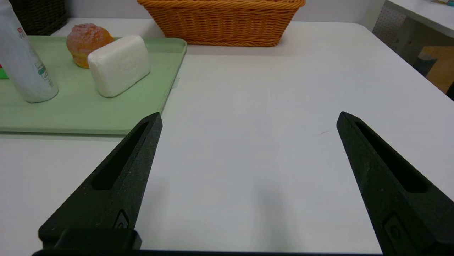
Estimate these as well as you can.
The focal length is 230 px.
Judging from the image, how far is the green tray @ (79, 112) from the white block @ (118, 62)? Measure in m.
0.082 metres
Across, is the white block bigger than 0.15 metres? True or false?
false
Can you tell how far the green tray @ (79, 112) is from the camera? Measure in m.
0.295 metres
